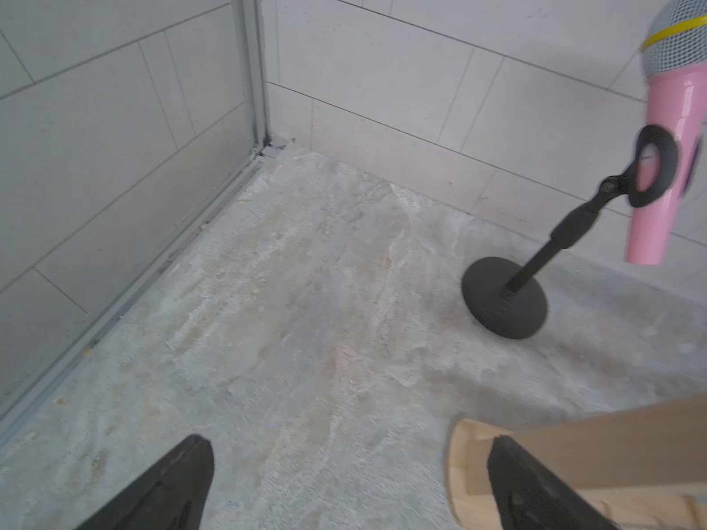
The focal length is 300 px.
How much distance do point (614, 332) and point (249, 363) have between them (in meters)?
0.46

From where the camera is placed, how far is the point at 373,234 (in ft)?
1.41

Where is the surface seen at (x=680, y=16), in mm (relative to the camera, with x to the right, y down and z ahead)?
(211, -150, 202)

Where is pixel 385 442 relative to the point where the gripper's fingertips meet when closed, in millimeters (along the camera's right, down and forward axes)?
(32, 106, 187)

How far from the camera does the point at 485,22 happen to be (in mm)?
374

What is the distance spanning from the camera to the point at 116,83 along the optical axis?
286 millimetres

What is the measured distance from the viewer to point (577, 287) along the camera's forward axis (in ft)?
1.41

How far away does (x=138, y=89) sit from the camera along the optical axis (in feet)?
1.01

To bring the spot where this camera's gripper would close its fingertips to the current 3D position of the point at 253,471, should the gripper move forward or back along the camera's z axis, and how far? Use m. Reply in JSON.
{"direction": "forward", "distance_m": 0.158}

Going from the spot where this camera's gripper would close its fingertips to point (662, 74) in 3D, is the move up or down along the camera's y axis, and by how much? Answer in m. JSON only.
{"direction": "up", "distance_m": 0.178}

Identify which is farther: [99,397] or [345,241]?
[345,241]

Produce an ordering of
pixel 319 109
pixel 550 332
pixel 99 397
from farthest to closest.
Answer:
pixel 319 109 > pixel 550 332 > pixel 99 397

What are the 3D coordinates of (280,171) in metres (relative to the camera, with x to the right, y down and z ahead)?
(-0.117, -0.138, 0.477)

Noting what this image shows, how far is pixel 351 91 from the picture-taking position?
47.1 cm

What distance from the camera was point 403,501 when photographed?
0.26 metres

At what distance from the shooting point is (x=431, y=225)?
46.3 cm

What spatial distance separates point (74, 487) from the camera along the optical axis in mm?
226

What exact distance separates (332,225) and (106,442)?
32.2 centimetres

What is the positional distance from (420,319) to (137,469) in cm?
30.7

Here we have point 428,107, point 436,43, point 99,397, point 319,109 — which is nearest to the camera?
point 99,397

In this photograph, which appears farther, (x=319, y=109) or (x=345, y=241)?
(x=319, y=109)

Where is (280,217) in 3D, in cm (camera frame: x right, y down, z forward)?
(-10.4, -6.1, 42.0)

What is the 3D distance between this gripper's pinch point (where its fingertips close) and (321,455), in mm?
207

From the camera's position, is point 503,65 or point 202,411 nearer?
point 202,411

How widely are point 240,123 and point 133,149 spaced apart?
6.80 inches

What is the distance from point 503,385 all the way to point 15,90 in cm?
50.5

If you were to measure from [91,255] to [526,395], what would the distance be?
0.51 meters
